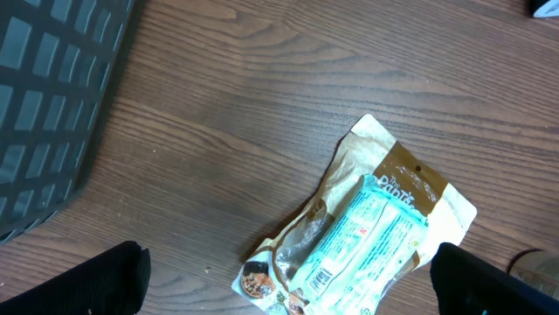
- the spot at (223, 234) camera distance: 30.4 centimetres
- depth at the spot at (272, 188): 30.2 centimetres
- camera range to the spot at (265, 261): 28.4 centimetres
- distance the spot at (265, 261) to the spot at (21, 130): 21.9 centimetres
- the spot at (223, 234) distance from the spot at (272, 188): 7.2 centimetres
